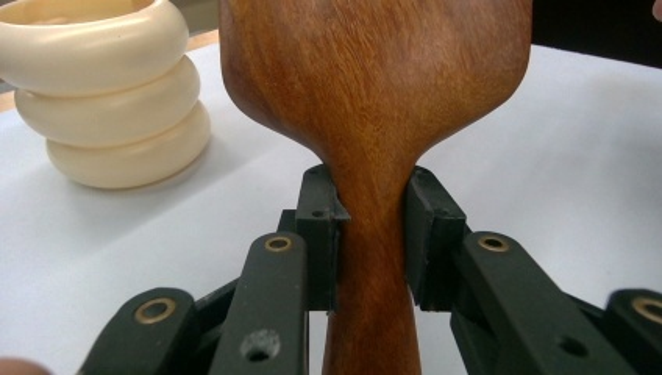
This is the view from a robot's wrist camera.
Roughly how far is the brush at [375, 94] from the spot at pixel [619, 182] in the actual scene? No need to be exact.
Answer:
~247 millimeters.
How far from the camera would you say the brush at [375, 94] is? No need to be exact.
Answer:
~76 millimeters.
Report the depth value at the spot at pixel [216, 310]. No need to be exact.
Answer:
~68 millimeters.
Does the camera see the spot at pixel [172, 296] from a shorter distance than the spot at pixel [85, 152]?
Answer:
Yes.
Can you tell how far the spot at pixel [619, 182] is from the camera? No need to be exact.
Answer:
~234 millimeters.
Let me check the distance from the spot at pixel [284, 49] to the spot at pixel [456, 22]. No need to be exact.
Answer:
~38 millimeters.
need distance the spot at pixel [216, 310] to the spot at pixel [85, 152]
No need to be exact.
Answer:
~189 millimeters.
